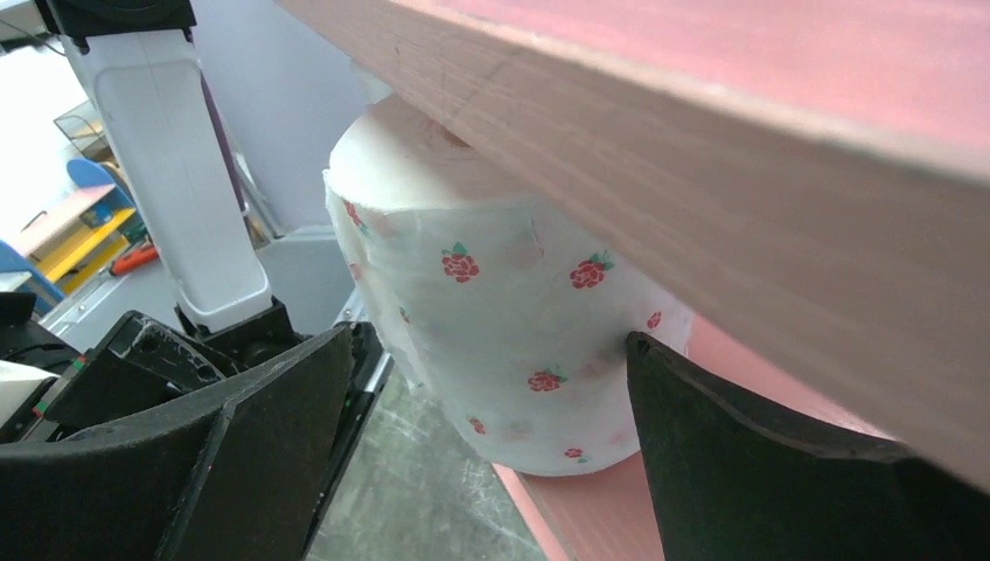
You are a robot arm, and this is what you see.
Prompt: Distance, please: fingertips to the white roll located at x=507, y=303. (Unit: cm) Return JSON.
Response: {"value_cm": 2.8}

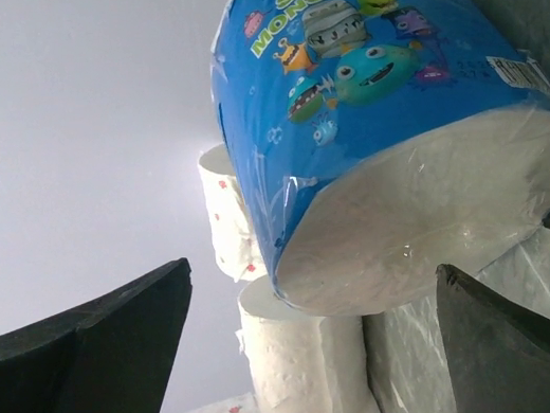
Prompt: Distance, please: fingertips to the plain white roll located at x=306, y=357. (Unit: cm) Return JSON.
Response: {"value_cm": 22.2}

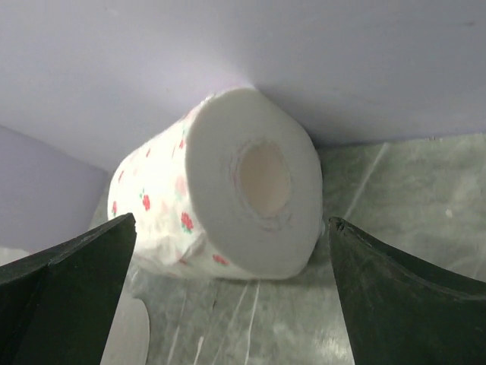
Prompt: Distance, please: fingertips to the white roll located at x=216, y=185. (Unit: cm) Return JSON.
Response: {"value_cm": 2.6}

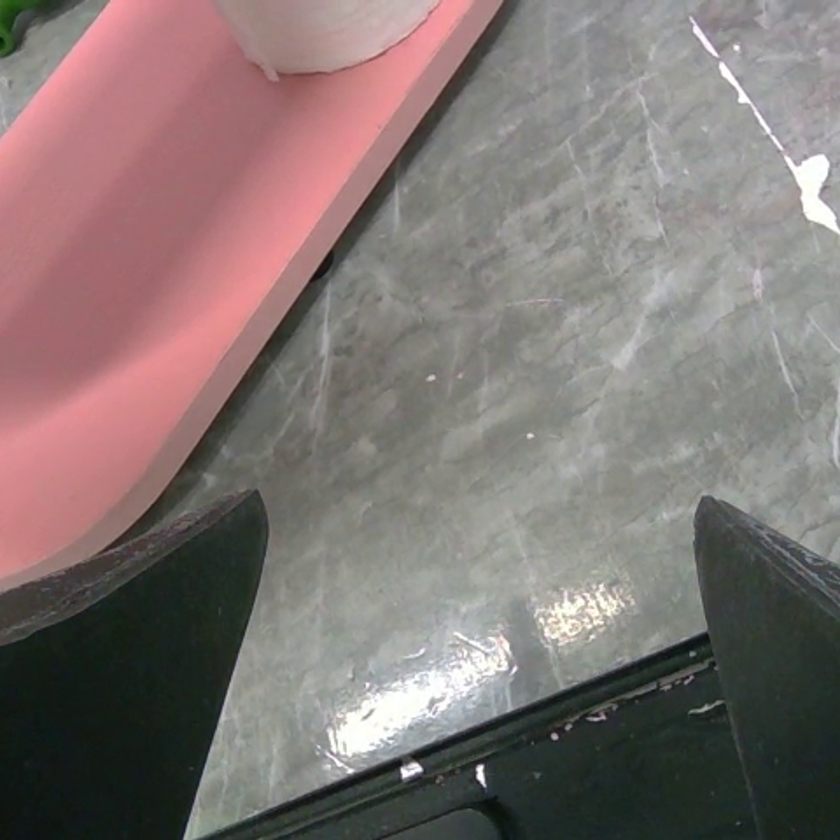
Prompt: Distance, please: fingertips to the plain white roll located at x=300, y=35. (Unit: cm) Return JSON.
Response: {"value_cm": 22.6}

